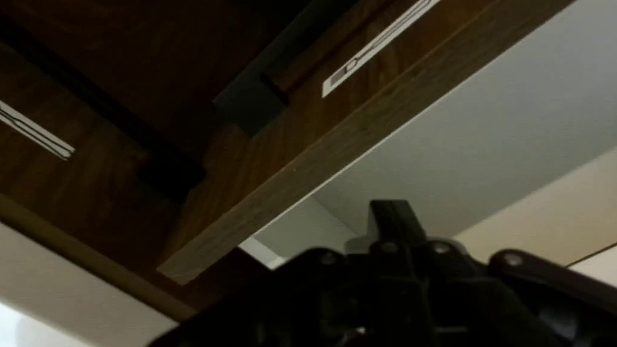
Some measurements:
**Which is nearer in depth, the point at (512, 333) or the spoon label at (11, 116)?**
The point at (512, 333)

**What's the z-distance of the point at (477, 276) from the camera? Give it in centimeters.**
10.8 centimeters

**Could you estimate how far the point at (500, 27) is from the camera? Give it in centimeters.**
16.2 centimeters

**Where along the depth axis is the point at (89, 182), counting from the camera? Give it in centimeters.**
29.5 centimeters

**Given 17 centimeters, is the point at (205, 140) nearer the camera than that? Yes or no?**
No

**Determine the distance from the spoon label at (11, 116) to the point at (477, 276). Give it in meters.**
0.281 meters

